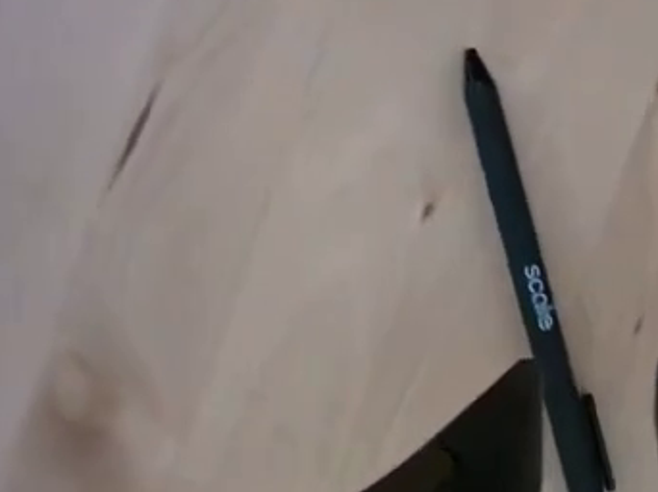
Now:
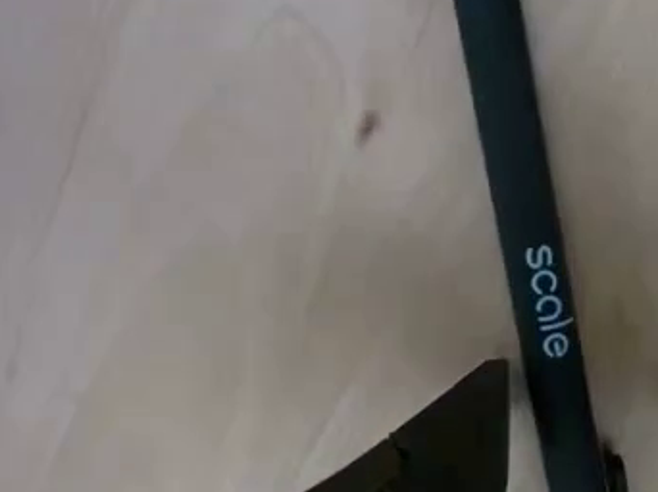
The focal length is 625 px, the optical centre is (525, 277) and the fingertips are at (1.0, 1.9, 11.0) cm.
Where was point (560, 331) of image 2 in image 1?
[547, 313]
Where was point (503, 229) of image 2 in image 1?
[509, 257]
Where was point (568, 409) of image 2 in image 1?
[556, 362]
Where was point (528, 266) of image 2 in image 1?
[526, 276]
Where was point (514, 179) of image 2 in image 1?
[515, 232]
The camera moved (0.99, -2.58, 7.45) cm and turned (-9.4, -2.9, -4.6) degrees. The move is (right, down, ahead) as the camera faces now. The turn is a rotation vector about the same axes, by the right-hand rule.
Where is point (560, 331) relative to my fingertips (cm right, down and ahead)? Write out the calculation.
Match in image 1: (547, 313)
Lens distortion: small
Without the rotation = (547, 313) rotated by (9.4, 2.9, 4.6) degrees = (580, 213)
Parallax in y = 213 - 331 = -118 px
Pixels from centre = 213 - 277 = -64 px
Depth = (focal length * move down - pixels from centre * move ahead) / parallax = (625 * (-2.58) - (-64) * 7.45) / (-118) = (-1612.5 - (-476.8)) / (-118) = -1135.7 / (-118) = 9.6 cm
Right of the camera = (x - centre x) * depth / focal length = (560 - 525) * 9.6 / 625 = 0.5 cm
Down from the camera = (y - centre y) * depth / focal length = (331 - 277) * 9.6 / 625 = 0.8 cm
Offset = (right, down, depth) - fingertips = (0.5, 0.8, 9.6) - (1.0, 1.9, 11.0) = (-0.5, -1.1, -1.4) cm
Between the fingers? maybe
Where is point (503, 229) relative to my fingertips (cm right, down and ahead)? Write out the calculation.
Match in image 1: (509, 257)
Lens distortion: small
Without the rotation = (509, 257) rotated by (9.4, 2.9, 4.6) degrees = (547, 153)
Parallax in y = 153 - 229 = -76 px
Pixels from centre = 153 - 277 = -124 px
Depth = (focal length * move down - pixels from centre * move ahead) / parallax = (625 * (-2.58) - (-124) * 7.45) / (-76) = (-1612.5 - (-923.8)) / (-76) = -688.7 / (-76) = 9.1 cm
Right of the camera = (x - centre x) * depth / focal length = (503 - 525) * 9.1 / 625 = -0.3 cm
Down from the camera = (y - centre y) * depth / focal length = (229 - 277) * 9.1 / 625 = -0.7 cm
Offset = (right, down, depth) - fingertips = (-0.3, -0.7, 9.1) - (1.0, 1.9, 11.0) = (-1.3, -2.6, -1.9) cm
Between the fingers? no
